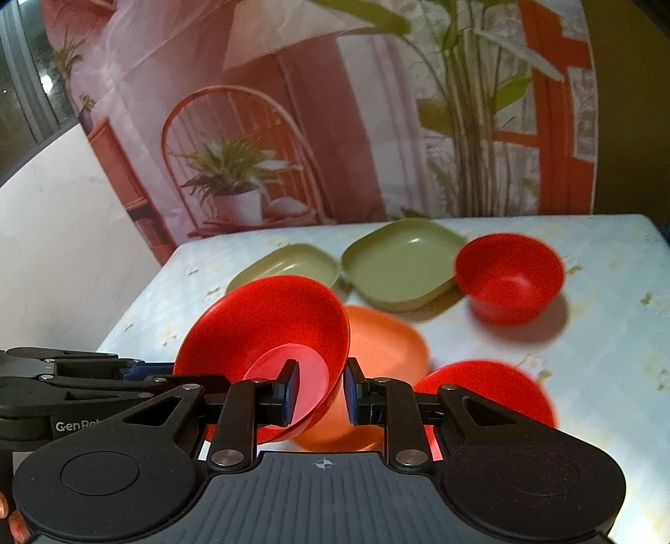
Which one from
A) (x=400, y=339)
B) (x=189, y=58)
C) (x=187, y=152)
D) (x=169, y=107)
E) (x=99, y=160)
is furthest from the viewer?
(x=99, y=160)

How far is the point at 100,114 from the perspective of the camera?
0.610 m

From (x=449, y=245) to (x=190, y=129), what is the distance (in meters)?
0.576

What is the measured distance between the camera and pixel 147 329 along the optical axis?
47.8cm

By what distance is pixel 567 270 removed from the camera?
0.950 feet

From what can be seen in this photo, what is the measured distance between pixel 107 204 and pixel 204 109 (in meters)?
0.688

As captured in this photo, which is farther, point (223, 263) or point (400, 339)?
point (223, 263)

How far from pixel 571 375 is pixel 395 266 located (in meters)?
0.249

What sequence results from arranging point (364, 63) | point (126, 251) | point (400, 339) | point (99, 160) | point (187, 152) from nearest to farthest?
point (400, 339) → point (364, 63) → point (187, 152) → point (99, 160) → point (126, 251)

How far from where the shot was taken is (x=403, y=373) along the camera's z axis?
0.273 metres

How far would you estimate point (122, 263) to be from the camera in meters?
1.053

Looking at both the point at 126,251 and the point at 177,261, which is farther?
the point at 126,251

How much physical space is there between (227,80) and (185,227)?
1.518 ft

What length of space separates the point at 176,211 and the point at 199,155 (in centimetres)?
22.9

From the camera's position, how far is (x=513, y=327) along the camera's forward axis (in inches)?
10.62

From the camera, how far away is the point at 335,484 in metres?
0.050

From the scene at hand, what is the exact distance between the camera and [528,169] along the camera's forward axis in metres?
0.381

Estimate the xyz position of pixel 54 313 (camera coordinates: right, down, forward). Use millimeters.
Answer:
(-1017, 80, 877)

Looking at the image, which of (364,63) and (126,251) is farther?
(126,251)

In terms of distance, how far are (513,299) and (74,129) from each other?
1.303 metres

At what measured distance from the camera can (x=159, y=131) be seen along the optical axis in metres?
0.606

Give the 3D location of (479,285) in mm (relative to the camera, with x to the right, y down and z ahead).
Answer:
(175, -8, 313)

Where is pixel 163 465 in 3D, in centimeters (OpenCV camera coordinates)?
(-3.1, 3.4, 4.9)
